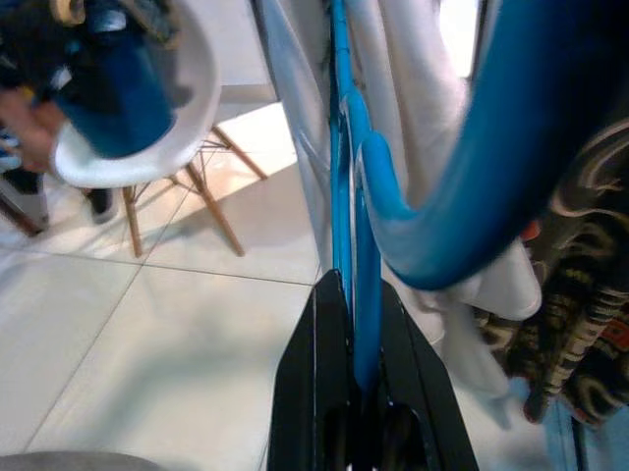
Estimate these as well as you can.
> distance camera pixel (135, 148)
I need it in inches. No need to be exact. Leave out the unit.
35
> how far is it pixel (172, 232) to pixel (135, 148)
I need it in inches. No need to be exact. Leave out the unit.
16
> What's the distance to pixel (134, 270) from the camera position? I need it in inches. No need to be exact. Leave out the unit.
46
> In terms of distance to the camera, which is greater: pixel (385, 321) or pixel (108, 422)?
pixel (108, 422)
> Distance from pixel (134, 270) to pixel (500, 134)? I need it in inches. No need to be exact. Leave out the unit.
49
